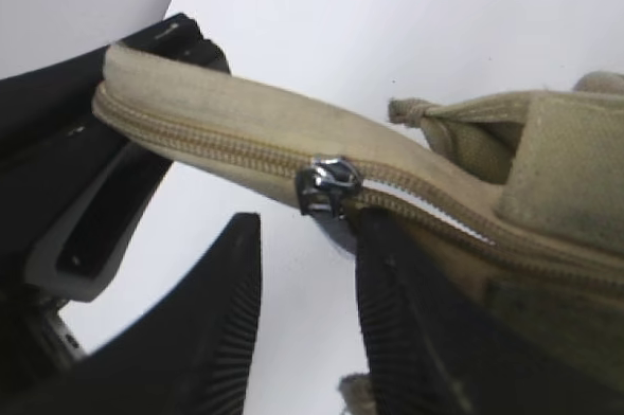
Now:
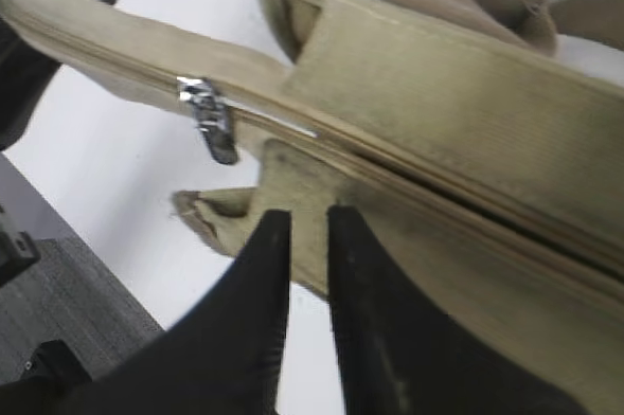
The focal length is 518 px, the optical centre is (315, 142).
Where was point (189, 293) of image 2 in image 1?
out of view
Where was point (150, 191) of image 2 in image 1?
hidden
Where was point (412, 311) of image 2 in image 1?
on the gripper
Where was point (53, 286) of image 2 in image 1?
out of view
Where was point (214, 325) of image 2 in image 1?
on the gripper
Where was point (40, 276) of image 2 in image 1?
out of view
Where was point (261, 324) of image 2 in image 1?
on the gripper
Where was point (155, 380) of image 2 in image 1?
on the gripper
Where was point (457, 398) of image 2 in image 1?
on the gripper
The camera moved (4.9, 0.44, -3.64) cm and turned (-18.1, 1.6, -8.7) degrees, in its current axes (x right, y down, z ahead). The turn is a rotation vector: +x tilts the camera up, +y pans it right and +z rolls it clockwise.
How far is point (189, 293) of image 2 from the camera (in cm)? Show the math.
Match in image 1: out of view, so can't triangulate
Depth by eye ≈ 41.1 cm
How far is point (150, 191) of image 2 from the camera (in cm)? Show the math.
Match in image 1: hidden, so can't triangulate
Depth by eye ≈ 43.9 cm
